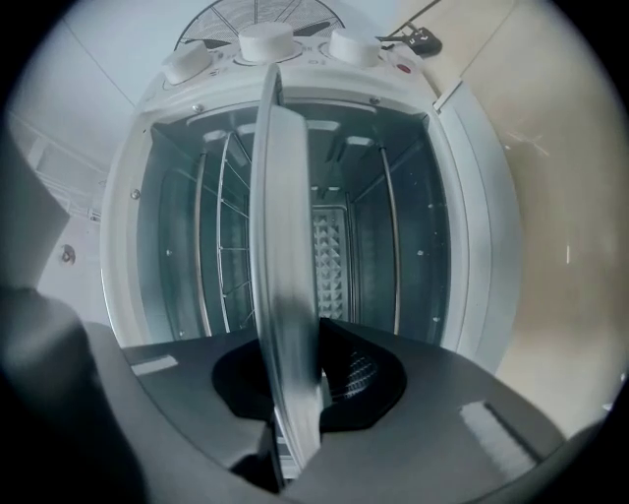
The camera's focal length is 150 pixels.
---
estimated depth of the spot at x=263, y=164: 7 centimetres.
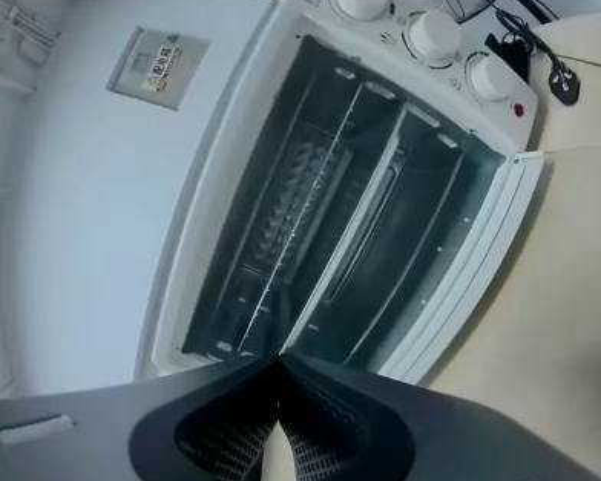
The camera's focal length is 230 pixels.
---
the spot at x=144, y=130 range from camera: 104 centimetres.
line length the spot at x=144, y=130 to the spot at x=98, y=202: 51 centimetres.
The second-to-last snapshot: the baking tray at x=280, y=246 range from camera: 7 centimetres.
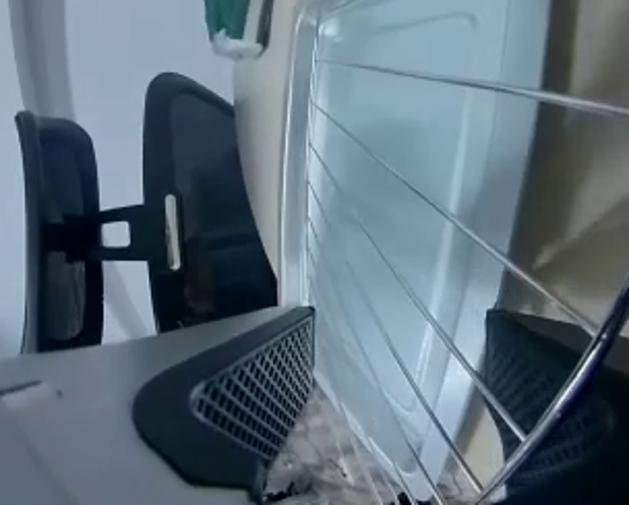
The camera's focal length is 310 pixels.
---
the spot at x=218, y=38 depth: 33 centimetres.
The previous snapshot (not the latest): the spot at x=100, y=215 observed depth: 110 centimetres.
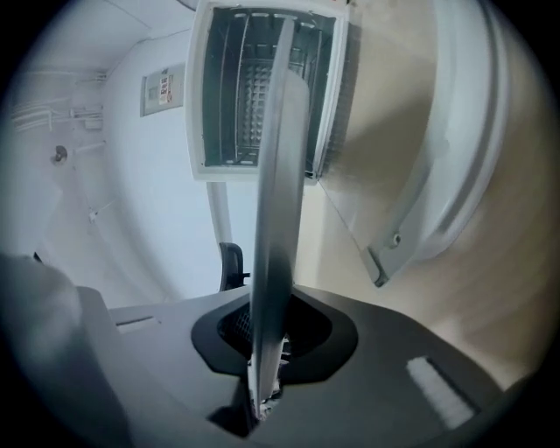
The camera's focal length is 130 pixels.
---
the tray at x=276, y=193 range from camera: 6 centimetres.
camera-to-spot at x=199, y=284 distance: 209 centimetres.
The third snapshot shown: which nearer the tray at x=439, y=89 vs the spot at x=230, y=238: The tray at x=439, y=89.
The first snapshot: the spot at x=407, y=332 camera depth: 13 centimetres.
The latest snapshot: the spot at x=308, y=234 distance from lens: 37 centimetres.
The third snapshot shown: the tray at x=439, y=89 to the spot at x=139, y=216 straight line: 37 centimetres.
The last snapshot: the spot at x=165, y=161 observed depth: 101 centimetres.
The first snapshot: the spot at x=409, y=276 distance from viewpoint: 13 centimetres.
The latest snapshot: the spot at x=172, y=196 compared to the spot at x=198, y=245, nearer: The spot at x=172, y=196.
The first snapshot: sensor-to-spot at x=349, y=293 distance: 31 centimetres.
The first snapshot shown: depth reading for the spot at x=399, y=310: 13 centimetres.
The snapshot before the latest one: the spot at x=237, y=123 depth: 52 centimetres.
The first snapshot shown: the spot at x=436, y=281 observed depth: 10 centimetres.
